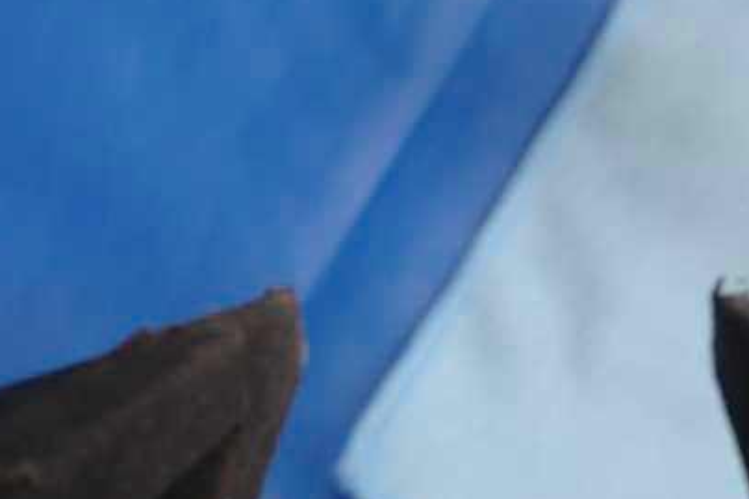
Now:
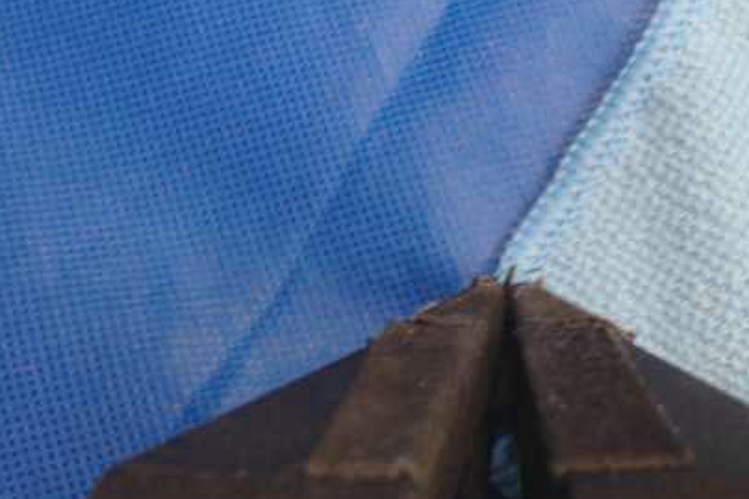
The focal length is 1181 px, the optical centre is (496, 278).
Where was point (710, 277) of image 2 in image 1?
[503, 442]
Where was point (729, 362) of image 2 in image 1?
[514, 491]
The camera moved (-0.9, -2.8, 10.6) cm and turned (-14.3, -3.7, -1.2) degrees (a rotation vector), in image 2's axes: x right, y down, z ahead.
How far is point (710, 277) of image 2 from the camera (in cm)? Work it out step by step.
In image 1: (503, 442)
Lens distortion: small
Without the rotation = (503, 442) rotated by (14.3, 3.7, 1.2) degrees = (579, 147)
Disparity in x = 579 − 710 = -131 px
Pixels from centre = 579 − 496 = 83 px
Depth = (focal length × move right − pixels from centre × move ahead) ÷ disparity = (1181 × (-0.9) − 83 × 10.6) ÷ (-131) = (-1062.9 − 879.8) ÷ (-131) = -1942.7 ÷ (-131) = 14.8 cm
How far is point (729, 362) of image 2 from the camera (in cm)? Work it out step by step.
In image 1: (514, 491)
Lens distortion: small
Without the rotation = (514, 491) rotated by (14.3, 3.7, 1.2) degrees = (589, 195)
Disparity in y = 195 − 362 = -167 px
Pixels from centre = 195 − 278 = -83 px
Depth = (focal length × move down − pixels from centre × move ahead) ÷ disparity = (1181 × (-2.8) − (-83) × 10.6) ÷ (-167) = (-3306.8 − (-879.8)) ÷ (-167) = -2427 ÷ (-167) = 14.5 cm
